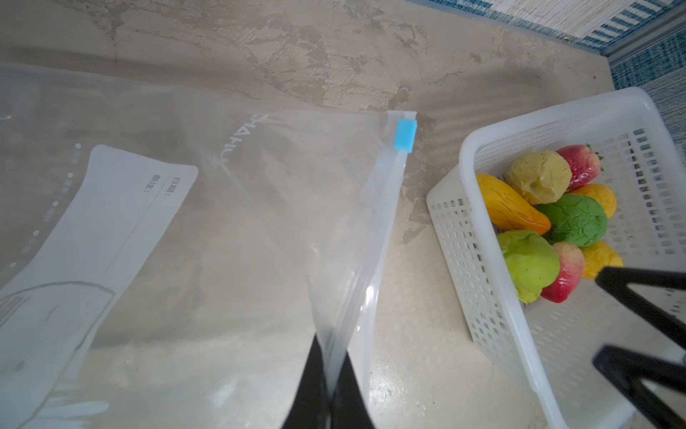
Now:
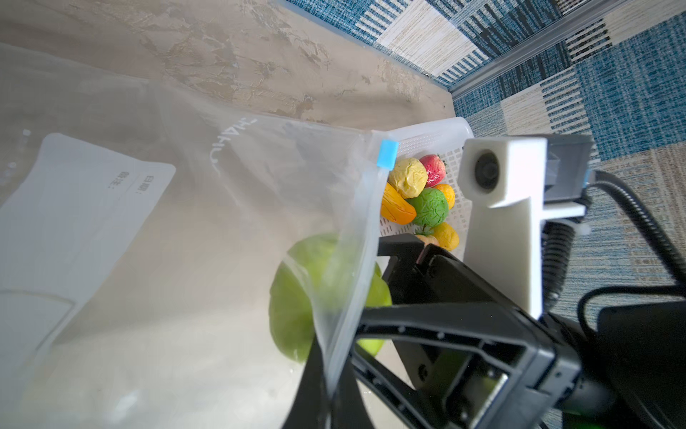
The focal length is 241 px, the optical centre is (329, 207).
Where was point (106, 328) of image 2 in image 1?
[212, 320]
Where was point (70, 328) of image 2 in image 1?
[187, 315]
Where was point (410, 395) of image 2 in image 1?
moved
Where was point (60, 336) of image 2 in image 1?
[179, 321]
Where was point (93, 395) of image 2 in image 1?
[201, 379]
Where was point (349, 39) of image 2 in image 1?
[455, 13]
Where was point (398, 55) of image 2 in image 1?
[521, 20]
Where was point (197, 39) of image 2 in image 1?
[292, 44]
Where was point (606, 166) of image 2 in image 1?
out of view
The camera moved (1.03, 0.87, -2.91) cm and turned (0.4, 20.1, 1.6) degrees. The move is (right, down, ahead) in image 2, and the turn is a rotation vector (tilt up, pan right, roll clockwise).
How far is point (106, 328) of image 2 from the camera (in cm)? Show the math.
Same point in image 1: (212, 320)
Lens distortion: small
Corrected for the turn = (212, 320) rotated by (-0.4, -20.1, -1.6) degrees = (83, 361)
Disparity in y = 361 - 328 = 33 px
Pixels from centre = 361 - 207 = 154 px
Depth = (focal length · move down - pixels from centre · move ahead) / disparity = (241 · 0.87 - 154 · (-2.91)) / 33 = (209.67 - (-448.14)) / 33 = 657.81 / 33 = 19.9 cm
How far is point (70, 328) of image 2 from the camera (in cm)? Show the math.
Same point in image 1: (187, 315)
Lens distortion: small
Corrected for the turn = (187, 315) rotated by (-0.4, -20.1, -1.6) degrees = (39, 363)
Disparity in y = 363 - 328 = 35 px
Pixels from centre = 363 - 207 = 156 px
Depth = (focal length · move down - pixels from centre · move ahead) / disparity = (241 · 0.87 - 156 · (-2.91)) / 35 = (209.67 - (-453.96)) / 35 = 663.63 / 35 = 19.0 cm
